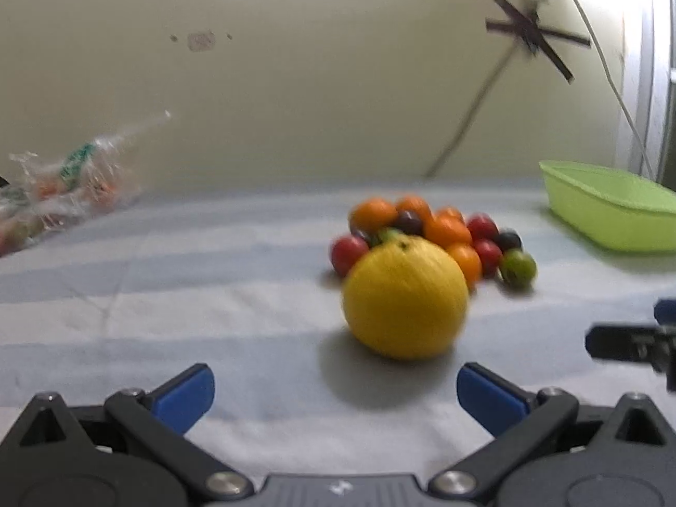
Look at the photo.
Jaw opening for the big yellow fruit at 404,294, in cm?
roughly 6.2 cm
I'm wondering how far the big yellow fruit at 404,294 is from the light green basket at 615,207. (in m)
I get 0.253 m.
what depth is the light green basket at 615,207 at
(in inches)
Around 11.0 in.
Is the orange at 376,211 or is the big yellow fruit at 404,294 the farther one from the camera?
The orange is the farther one.
